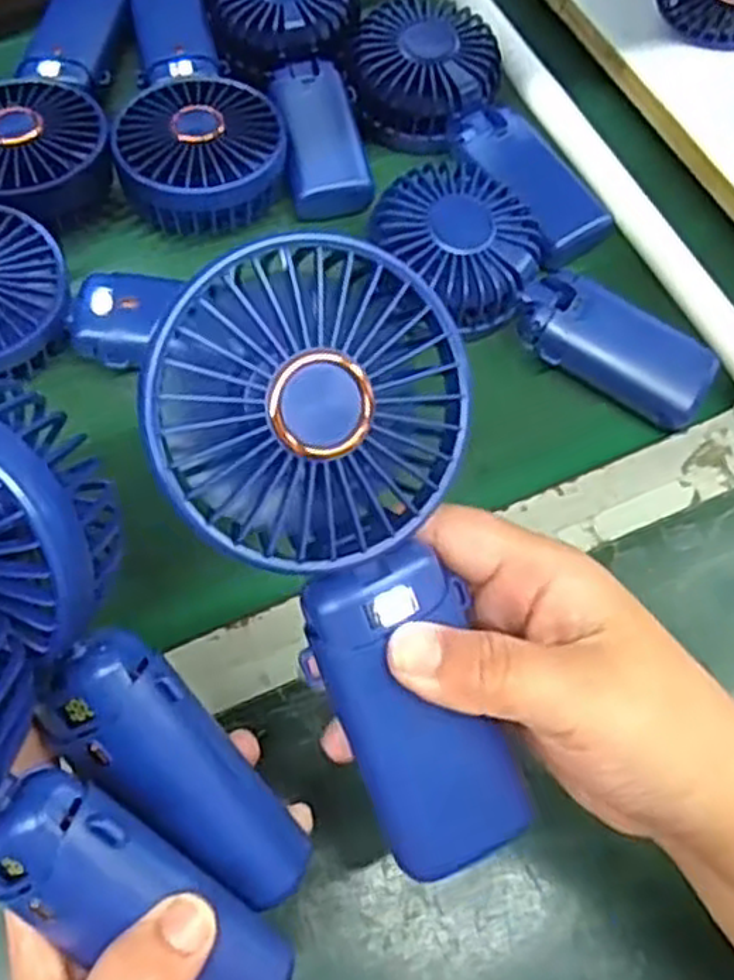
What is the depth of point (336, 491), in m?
0.237
